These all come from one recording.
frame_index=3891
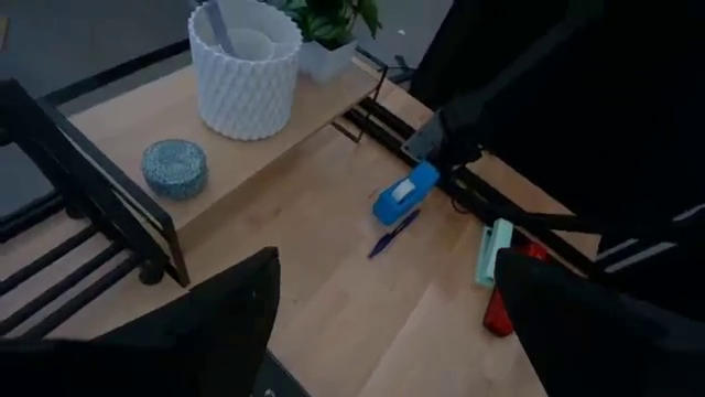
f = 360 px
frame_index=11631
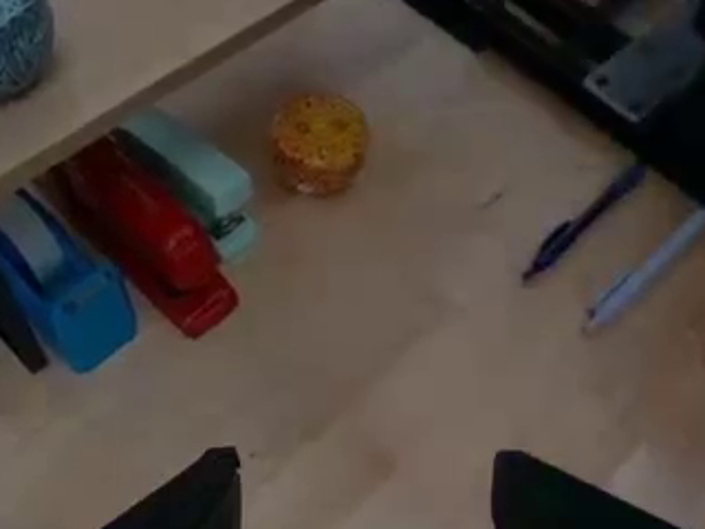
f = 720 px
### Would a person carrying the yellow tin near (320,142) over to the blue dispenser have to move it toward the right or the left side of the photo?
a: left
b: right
a

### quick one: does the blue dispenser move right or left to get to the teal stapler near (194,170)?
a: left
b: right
b

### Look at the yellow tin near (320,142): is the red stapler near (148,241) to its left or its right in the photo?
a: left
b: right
a

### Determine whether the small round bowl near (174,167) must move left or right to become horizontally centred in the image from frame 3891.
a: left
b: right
b

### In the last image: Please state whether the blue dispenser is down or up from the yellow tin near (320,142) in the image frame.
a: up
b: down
b

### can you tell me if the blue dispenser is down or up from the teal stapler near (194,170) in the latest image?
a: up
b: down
b

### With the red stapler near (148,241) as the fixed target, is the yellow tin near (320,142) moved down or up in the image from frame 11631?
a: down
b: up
a

